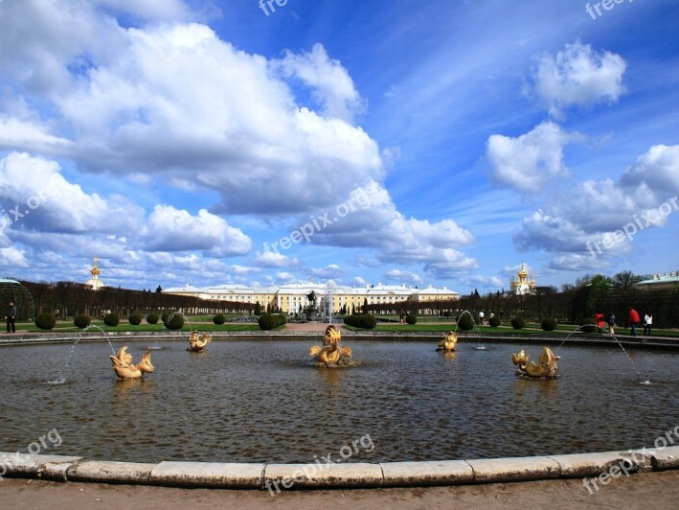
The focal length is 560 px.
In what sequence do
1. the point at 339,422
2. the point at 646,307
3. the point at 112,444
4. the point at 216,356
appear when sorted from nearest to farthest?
the point at 112,444
the point at 339,422
the point at 216,356
the point at 646,307

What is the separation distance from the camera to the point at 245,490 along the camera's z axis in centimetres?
470

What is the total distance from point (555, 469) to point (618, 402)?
518cm

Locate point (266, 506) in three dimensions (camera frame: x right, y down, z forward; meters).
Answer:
(-0.57, 1.98, 4.37)

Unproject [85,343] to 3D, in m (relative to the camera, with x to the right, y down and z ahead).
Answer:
(-10.49, 3.67, 22.94)

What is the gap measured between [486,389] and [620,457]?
5613 mm

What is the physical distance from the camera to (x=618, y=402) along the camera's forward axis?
9.34 m

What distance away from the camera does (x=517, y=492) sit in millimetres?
4696

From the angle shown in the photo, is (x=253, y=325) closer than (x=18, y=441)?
No

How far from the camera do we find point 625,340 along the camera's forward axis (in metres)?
22.1

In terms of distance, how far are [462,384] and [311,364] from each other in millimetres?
4827

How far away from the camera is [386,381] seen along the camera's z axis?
1188 cm

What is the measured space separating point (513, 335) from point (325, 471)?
2234cm

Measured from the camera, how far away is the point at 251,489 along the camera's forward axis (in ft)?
15.5

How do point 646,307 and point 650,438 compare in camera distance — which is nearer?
point 650,438

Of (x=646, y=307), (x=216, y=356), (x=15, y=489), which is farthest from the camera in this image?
(x=646, y=307)

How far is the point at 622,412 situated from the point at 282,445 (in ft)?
17.5

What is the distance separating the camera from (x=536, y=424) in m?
7.64

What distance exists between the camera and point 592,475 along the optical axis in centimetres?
501

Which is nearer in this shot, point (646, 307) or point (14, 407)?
point (14, 407)

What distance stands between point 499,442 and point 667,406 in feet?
13.2

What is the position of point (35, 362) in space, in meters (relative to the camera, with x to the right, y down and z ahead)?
(-8.25, 2.93, 15.09)

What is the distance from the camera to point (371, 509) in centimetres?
433
